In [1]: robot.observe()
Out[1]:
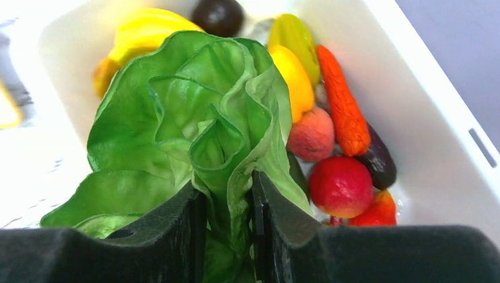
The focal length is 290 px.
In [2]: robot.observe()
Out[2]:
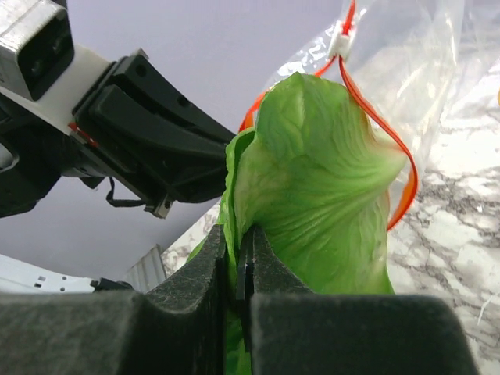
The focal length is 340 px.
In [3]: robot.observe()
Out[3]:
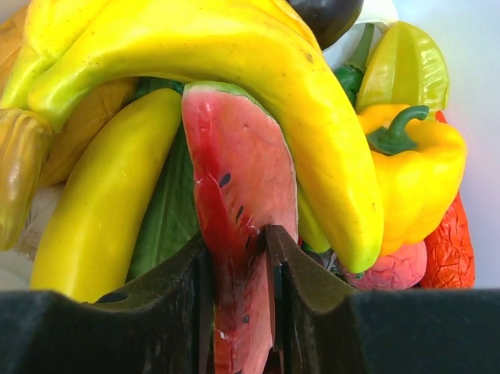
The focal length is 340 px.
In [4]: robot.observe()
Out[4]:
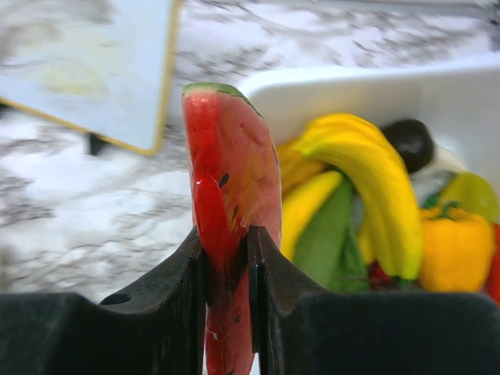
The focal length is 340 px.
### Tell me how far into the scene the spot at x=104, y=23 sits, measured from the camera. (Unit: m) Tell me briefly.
Roughly 0.338 metres from the viewpoint.

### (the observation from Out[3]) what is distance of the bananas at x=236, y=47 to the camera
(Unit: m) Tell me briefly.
The camera is 0.105 metres from the bananas at x=236, y=47.

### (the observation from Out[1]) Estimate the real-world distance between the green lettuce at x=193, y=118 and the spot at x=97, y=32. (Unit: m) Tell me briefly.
Around 0.236 metres.

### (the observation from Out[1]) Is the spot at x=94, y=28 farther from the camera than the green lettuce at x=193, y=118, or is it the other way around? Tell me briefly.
That would be the spot at x=94, y=28.

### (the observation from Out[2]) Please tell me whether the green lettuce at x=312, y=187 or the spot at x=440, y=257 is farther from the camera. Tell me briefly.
It would be the spot at x=440, y=257.

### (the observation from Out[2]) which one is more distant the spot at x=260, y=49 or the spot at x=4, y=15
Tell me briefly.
The spot at x=260, y=49 is more distant.

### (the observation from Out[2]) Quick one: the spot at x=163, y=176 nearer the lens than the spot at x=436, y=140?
yes

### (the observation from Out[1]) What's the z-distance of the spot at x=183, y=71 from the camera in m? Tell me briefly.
Approximately 0.139 metres.

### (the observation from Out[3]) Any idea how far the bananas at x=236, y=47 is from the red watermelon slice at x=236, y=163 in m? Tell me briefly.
Roughly 0.036 metres in a straight line.

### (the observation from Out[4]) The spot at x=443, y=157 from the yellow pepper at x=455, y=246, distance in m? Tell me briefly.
roughly 0.125 metres

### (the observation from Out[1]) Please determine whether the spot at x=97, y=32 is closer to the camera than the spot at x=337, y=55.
yes

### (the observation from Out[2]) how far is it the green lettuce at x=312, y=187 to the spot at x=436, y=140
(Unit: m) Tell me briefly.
Approximately 0.424 metres.

